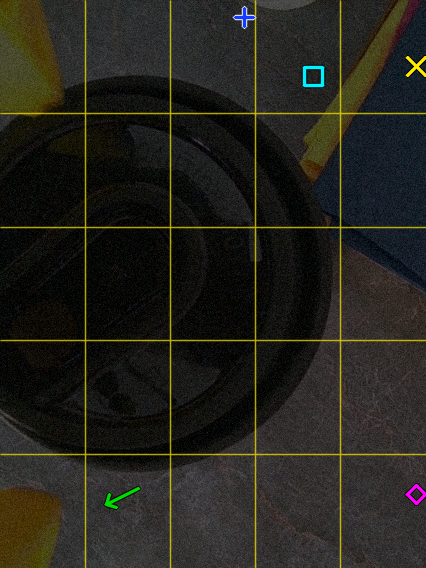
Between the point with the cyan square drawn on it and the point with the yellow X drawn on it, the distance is 0.077 meters.
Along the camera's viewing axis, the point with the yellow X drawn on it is 0.138 meters out.
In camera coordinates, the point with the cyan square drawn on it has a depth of 0.208 meters.
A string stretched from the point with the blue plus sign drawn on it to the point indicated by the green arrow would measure 0.240 meters.
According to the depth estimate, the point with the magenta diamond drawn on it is 0.201 meters from the camera.
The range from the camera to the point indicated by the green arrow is 0.210 meters.
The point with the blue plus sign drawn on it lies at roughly 0.211 meters from the camera.
